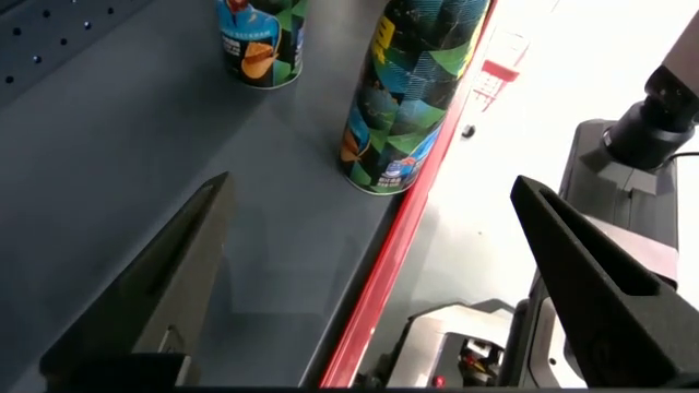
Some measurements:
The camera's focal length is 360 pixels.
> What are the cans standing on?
A dark grey shelf
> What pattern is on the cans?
They have a colourful pattern of angular green, blue and dark shapes.
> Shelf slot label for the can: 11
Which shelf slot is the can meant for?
Slot 11
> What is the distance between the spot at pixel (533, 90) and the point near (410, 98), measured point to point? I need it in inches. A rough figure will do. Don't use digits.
seventy-four inches
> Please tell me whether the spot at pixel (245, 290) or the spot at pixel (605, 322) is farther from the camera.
the spot at pixel (245, 290)
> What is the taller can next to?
It is next to the red edge of the shelf.
